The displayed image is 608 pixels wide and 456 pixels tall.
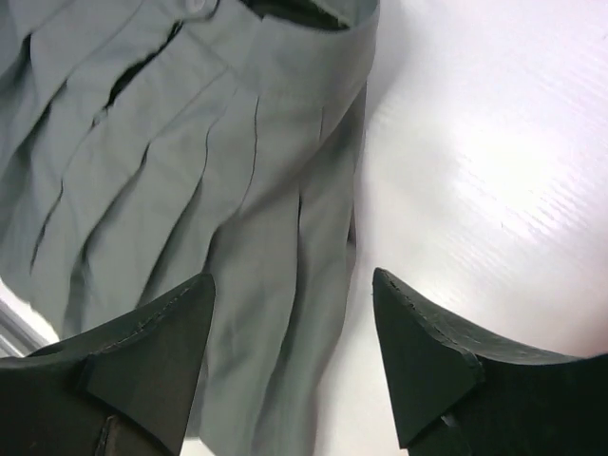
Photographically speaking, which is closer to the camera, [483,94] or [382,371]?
[483,94]

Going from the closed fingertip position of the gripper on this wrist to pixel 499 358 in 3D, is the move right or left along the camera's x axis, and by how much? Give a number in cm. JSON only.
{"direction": "right", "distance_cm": 3.8}

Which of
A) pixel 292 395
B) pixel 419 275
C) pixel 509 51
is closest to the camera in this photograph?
pixel 509 51

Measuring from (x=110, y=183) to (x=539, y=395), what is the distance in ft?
1.135

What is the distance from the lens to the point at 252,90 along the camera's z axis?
0.890 ft

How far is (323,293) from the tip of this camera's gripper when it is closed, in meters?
0.150

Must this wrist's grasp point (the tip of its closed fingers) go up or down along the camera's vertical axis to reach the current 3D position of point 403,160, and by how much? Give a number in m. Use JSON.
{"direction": "up", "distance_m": 0.067}

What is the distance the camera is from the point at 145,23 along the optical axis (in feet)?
0.965

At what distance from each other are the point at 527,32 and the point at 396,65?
7.7 centimetres

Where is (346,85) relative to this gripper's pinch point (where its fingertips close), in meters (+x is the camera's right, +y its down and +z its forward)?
(0.029, -0.105, 0.073)

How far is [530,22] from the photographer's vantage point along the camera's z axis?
0.218 m

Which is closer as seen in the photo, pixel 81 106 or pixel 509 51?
pixel 509 51

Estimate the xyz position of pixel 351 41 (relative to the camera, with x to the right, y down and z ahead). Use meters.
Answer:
(0.024, -0.099, 0.196)

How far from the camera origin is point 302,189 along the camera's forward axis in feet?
0.928

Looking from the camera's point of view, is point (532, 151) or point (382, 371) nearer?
point (532, 151)

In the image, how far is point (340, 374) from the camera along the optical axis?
30.6 cm

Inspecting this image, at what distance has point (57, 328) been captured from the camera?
392mm

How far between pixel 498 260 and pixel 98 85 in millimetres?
341

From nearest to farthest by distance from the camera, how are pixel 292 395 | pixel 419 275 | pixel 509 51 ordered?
1. pixel 509 51
2. pixel 419 275
3. pixel 292 395

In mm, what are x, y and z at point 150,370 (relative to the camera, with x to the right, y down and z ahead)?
(-37, 33, 89)

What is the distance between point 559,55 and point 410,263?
6.09 inches

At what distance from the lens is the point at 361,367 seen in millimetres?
299

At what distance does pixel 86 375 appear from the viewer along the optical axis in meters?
0.064

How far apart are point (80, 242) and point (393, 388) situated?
1.073ft

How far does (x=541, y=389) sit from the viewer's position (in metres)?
0.047

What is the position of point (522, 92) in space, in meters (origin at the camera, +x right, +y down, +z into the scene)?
(0.132, -0.084, 0.227)

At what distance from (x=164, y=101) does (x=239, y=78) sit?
71 millimetres
